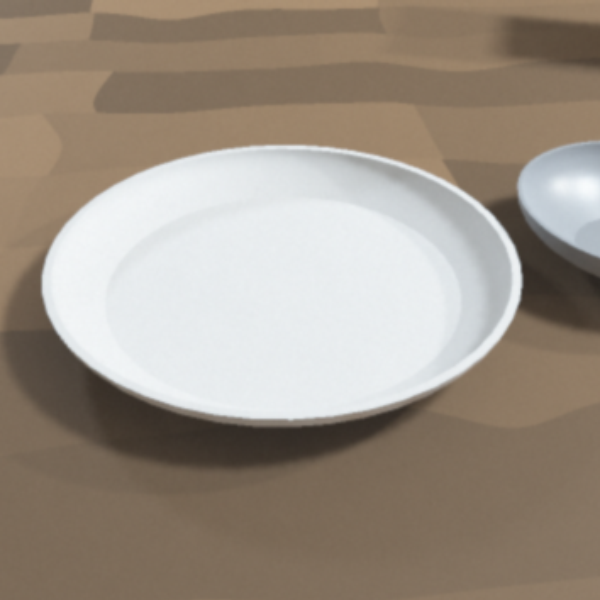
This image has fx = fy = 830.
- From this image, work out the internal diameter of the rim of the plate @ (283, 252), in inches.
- 5 inches
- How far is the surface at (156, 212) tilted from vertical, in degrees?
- 59 degrees
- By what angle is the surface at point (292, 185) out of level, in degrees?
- 31 degrees
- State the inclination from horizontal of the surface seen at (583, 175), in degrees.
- 42 degrees
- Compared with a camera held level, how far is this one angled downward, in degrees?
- 37 degrees
